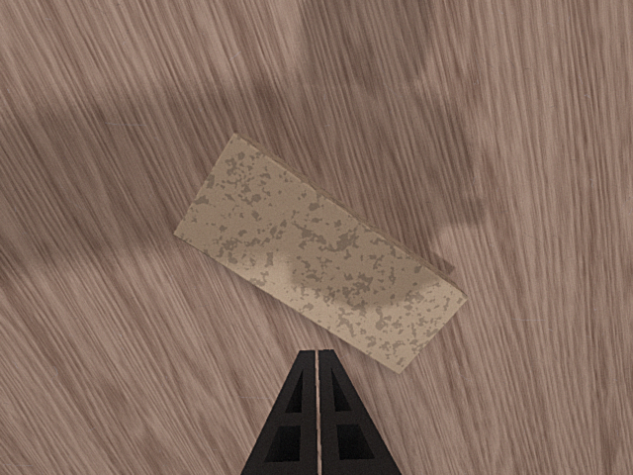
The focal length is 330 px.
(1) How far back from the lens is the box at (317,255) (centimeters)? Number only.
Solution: 14.3
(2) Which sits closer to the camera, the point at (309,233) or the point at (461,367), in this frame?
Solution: point at (309,233)
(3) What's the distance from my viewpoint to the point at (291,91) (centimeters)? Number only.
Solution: 14.9
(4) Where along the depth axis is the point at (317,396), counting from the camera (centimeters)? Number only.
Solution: 19.6
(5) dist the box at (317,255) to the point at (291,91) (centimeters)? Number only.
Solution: 7.6
